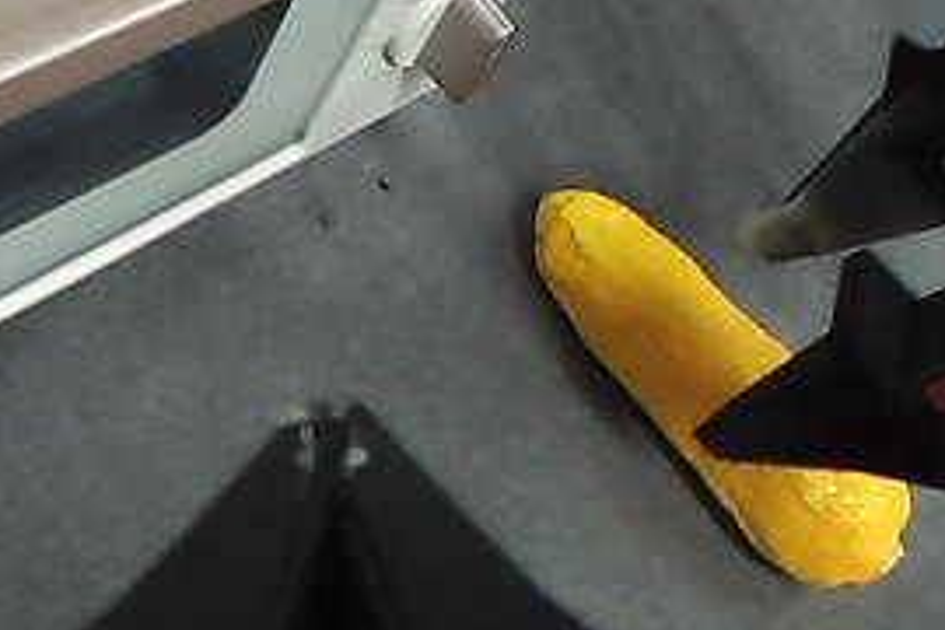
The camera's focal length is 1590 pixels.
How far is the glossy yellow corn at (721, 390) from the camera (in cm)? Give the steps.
True size ≈ 13.5 cm
Opposite edges: (553, 193), (880, 577)
Size in the image = √((880 − 553)² + (577 − 193)²) = 504 px
Depth = focal length × true size ÷ size in the image = 1590 × 13.5 ÷ 504 = 42.6 cm
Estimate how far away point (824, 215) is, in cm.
42.7
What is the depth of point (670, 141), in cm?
52.5
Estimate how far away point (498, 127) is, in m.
0.506
